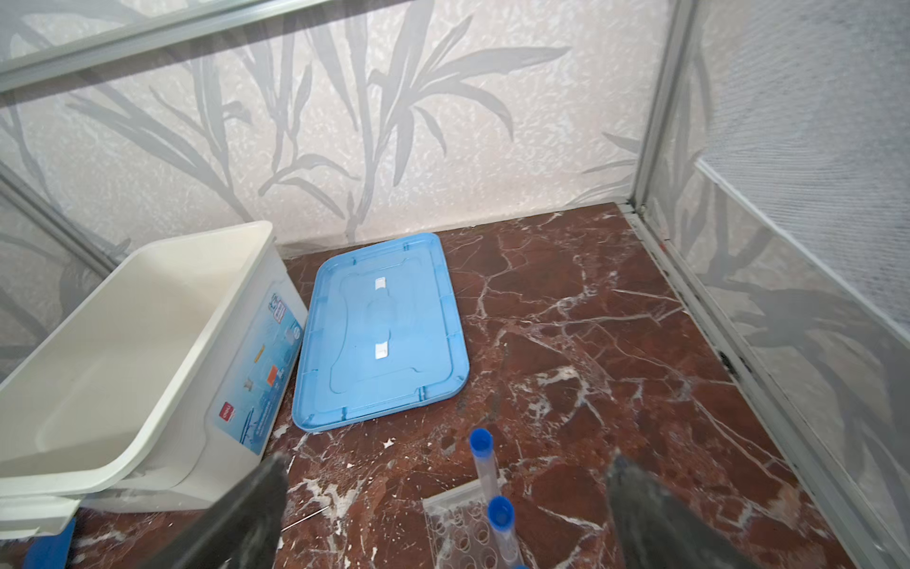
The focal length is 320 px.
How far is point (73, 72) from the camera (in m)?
0.51
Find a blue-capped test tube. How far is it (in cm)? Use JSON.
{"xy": [481, 439], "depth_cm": 22.2}
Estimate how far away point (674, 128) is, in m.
0.53
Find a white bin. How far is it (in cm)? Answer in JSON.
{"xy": [134, 401], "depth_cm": 44.5}
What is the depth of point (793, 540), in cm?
27.1
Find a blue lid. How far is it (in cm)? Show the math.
Pixel: (384, 354)
Edges: (302, 349), (457, 310)
Apparent size = sqrt((457 - 302)**2 + (349 - 310)**2) = 160 px
Real size ~ 25.1 cm
Distance = focal length * real size / apparent size = 320 * 25.1 / 160 = 50.2 cm
